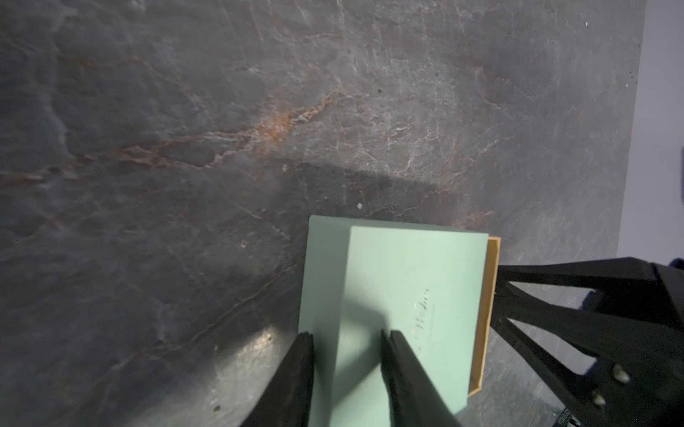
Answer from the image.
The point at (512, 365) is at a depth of 9.7 inches.
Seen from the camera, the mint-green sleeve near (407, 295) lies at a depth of 3.9 inches.
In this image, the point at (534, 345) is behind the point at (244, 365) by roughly 1.1 inches.
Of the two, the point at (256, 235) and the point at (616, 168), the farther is the point at (616, 168).
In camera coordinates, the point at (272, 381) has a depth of 2.7 inches.
